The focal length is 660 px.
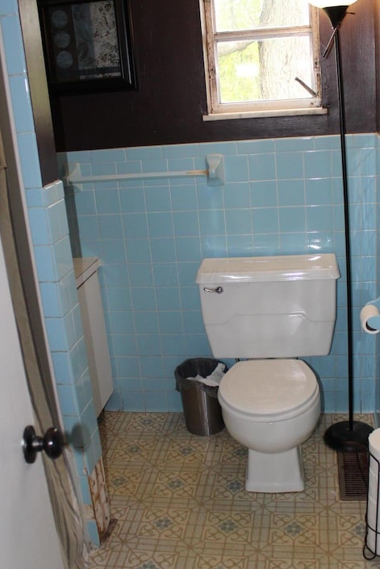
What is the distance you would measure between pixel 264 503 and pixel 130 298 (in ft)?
3.68

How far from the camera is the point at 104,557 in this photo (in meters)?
2.36

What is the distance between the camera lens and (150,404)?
3279 millimetres

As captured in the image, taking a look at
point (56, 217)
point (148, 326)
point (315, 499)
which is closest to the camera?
point (56, 217)

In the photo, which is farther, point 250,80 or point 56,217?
point 250,80

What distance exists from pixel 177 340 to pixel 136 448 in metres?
0.53

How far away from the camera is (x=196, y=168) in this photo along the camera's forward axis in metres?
2.88

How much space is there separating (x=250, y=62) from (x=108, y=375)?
1.57 meters

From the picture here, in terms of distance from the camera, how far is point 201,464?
284 cm

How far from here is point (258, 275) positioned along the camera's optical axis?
8.95 feet

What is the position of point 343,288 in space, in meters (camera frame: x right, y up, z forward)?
(0.68, -0.02, 2.93)

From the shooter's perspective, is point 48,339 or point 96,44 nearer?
point 48,339

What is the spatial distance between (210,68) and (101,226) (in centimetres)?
85

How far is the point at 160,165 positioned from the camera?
2.91 meters

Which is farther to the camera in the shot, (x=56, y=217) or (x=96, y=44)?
(x=96, y=44)

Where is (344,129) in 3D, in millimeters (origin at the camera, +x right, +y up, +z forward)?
(619, 621, 2630)

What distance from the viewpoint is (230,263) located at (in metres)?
2.85

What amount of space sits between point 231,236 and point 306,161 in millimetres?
464

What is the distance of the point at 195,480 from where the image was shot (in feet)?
8.98

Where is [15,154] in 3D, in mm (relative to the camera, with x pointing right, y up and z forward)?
(-524, 392, 1995)

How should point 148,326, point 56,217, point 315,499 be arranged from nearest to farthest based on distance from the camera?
point 56,217 → point 315,499 → point 148,326

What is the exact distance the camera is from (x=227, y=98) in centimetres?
287

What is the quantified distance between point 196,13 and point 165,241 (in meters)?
0.98
